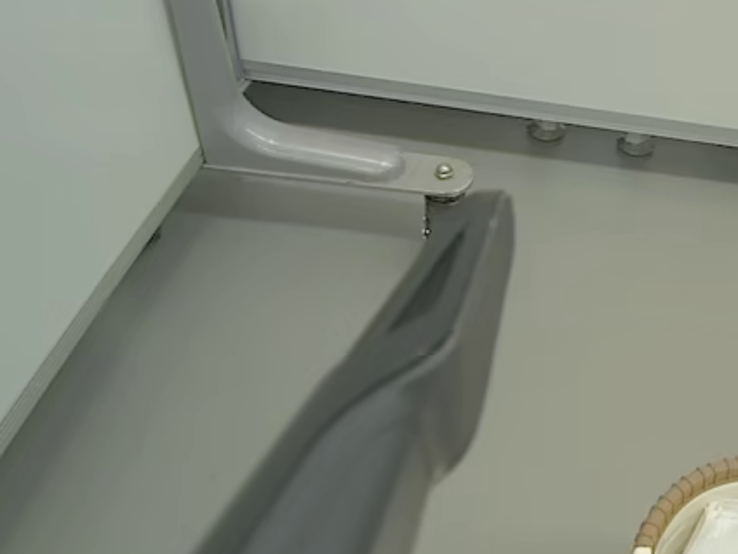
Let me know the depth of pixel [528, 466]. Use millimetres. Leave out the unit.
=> 611
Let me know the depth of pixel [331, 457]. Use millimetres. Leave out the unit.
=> 77
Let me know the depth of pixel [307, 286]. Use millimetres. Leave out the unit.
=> 745
